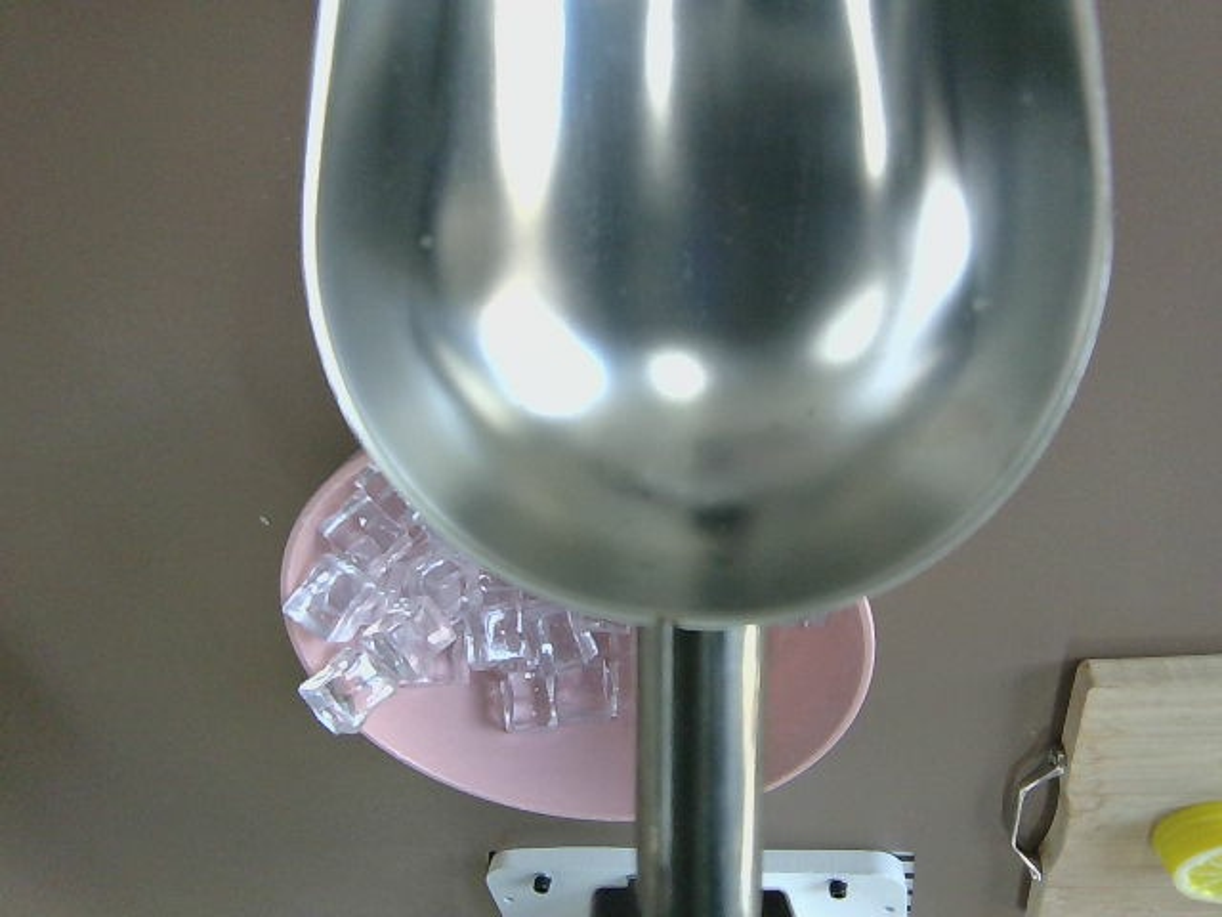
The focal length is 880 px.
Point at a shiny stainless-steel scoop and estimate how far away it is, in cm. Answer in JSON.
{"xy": [707, 300], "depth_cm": 12.2}
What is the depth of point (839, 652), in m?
0.305
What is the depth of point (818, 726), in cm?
31.7
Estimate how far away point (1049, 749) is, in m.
0.446
